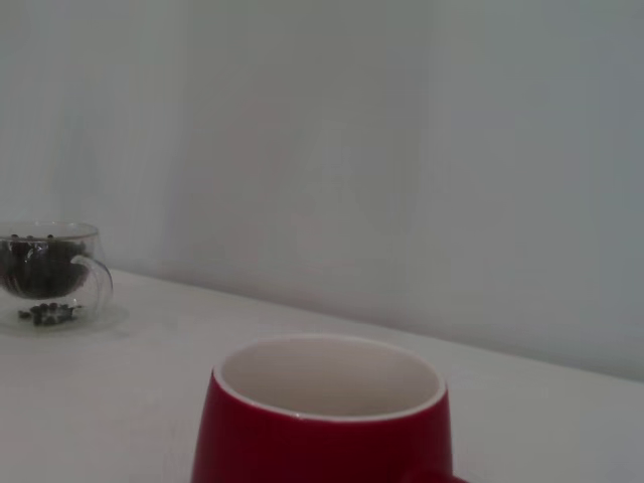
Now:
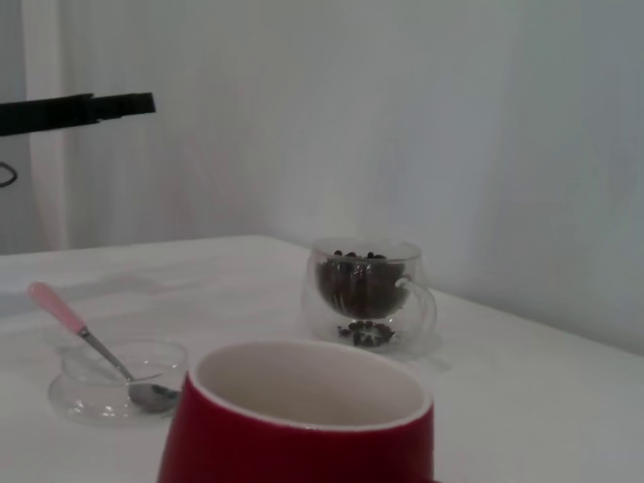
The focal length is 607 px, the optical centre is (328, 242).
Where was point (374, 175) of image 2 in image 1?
[63, 165]
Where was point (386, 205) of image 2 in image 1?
[78, 195]
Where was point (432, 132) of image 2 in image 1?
[117, 123]
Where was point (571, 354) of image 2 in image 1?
[241, 313]
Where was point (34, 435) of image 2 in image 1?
out of view
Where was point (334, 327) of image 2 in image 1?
[15, 312]
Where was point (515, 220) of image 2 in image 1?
[197, 204]
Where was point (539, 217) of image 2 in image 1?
[217, 200]
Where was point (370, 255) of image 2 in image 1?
[50, 237]
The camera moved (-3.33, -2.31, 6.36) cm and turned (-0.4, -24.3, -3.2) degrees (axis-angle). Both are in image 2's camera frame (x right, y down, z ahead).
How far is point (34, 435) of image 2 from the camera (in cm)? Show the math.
Match in image 1: out of view, so can't triangulate
Depth by eye ≈ 31.1 cm
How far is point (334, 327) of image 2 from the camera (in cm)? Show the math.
Match in image 1: (15, 312)
Lens distortion: small
Without the rotation = (15, 312) rotated by (0.4, 24.3, 3.2) degrees = (294, 291)
Parallax in x = 294 - 334 = -40 px
Pixels from centre = 294 - 328 = -34 px
Depth = (focal length × move right - pixels from centre × move ahead) / parallax = (607 × (-3.33) - (-34) × 6.36) / (-40) = (-2021.31 - (-216.24)) / (-40) = -1805.07 / (-40) = 45.1 cm
